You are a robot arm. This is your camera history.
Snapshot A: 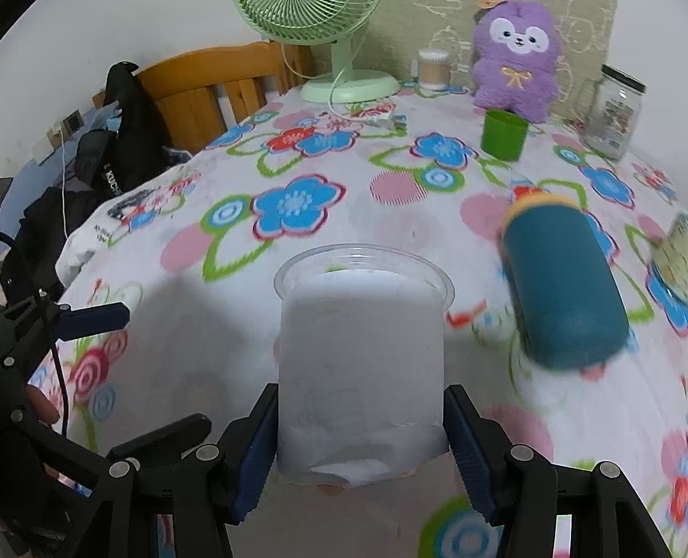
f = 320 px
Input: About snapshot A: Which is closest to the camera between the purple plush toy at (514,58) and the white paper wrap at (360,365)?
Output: The white paper wrap
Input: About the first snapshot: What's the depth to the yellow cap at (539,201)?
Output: 17.2 cm
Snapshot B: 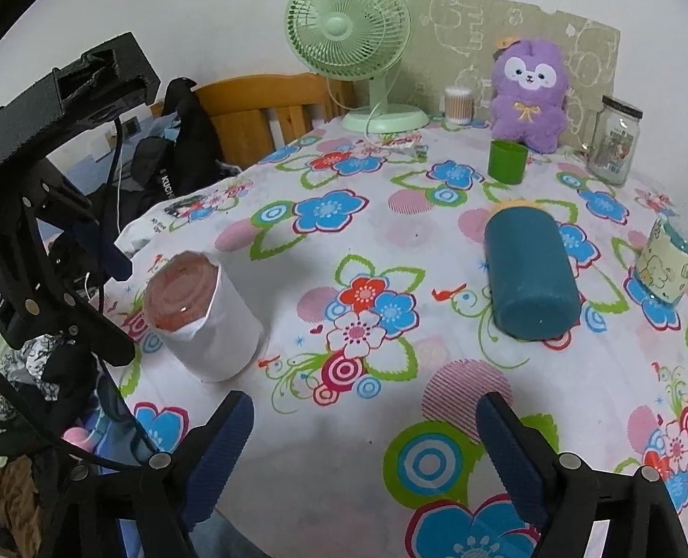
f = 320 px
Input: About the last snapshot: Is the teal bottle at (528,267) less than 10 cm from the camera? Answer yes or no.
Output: No
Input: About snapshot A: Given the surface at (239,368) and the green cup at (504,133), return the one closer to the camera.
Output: The surface at (239,368)
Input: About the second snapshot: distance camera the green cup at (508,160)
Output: 34.1 cm
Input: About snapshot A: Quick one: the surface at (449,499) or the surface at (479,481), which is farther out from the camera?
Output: The surface at (449,499)
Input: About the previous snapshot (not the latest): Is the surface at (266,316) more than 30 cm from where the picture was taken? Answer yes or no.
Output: No
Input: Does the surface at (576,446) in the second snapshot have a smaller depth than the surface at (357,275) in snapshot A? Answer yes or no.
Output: No
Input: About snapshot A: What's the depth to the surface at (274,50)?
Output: 52.4 cm
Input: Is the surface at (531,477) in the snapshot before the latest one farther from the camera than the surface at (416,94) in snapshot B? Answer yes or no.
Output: No
